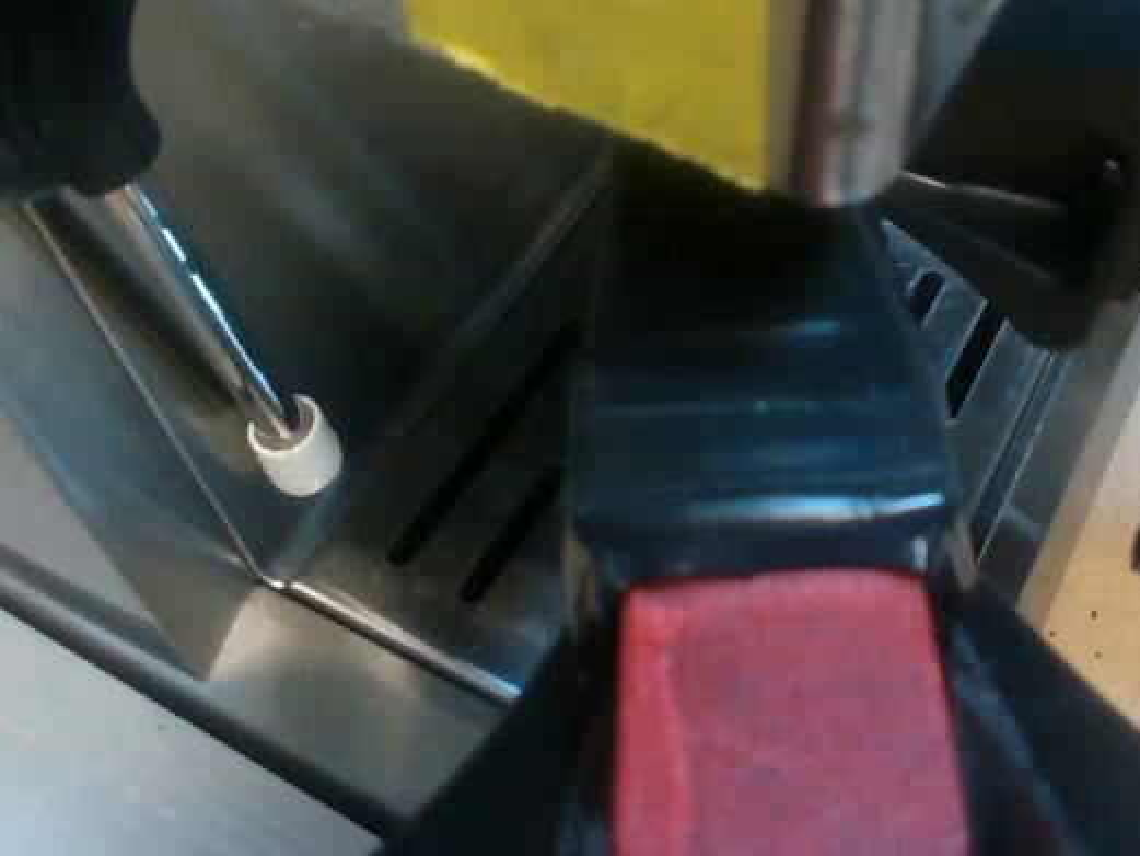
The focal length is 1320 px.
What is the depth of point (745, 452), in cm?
8.6
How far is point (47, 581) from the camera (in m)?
0.238
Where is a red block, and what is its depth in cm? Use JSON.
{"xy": [784, 725], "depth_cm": 7.7}
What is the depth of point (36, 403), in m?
0.185
